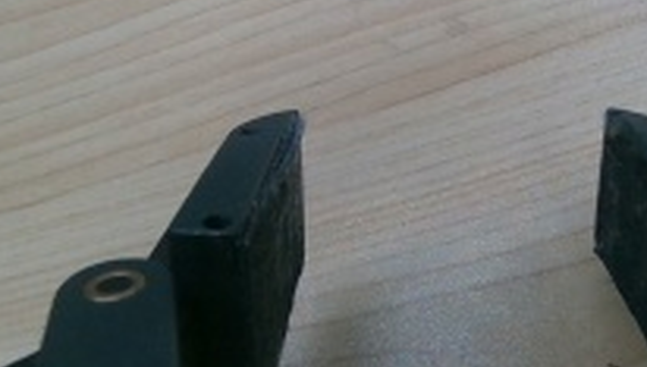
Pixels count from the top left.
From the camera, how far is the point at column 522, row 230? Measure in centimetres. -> 12.9 centimetres
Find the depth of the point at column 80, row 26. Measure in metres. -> 0.179 metres
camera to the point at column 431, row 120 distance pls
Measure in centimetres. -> 14.6 centimetres
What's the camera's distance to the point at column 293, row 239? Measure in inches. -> 3.9 inches
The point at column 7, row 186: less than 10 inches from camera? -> Yes
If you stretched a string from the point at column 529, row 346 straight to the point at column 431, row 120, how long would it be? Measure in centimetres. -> 5.1 centimetres
